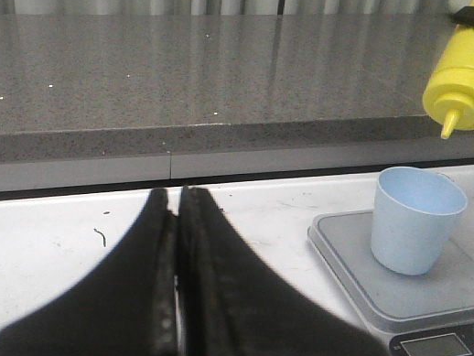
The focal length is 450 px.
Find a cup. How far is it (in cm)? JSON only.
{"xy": [402, 242], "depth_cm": 41.5}
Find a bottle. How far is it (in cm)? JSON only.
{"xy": [448, 94], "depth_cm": 41.5}
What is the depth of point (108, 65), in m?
0.782
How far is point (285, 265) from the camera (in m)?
0.491
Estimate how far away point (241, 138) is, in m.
0.603
